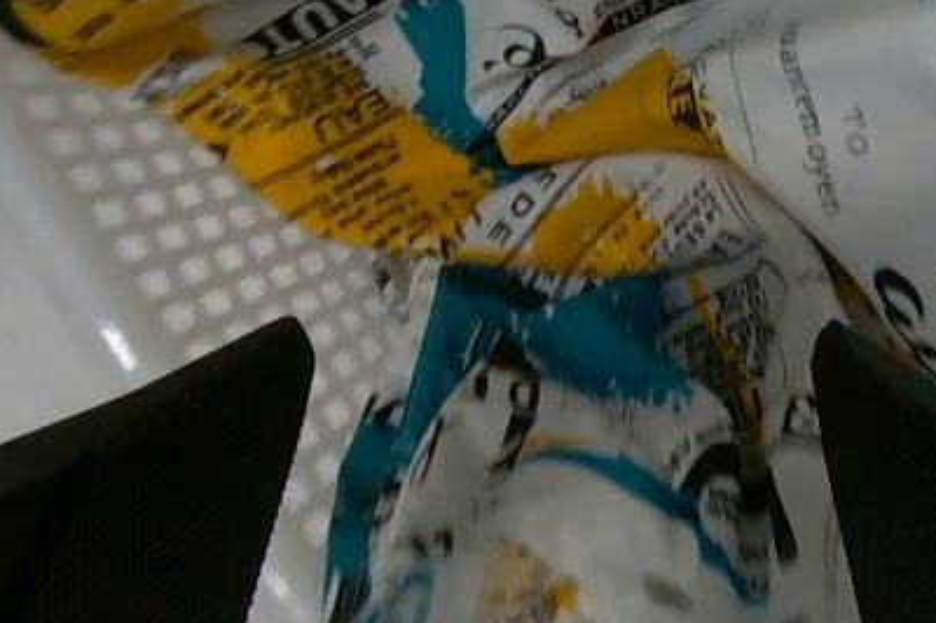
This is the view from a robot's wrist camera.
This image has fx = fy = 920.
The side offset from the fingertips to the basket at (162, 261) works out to 103 mm to the left.
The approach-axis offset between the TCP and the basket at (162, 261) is 57 mm.
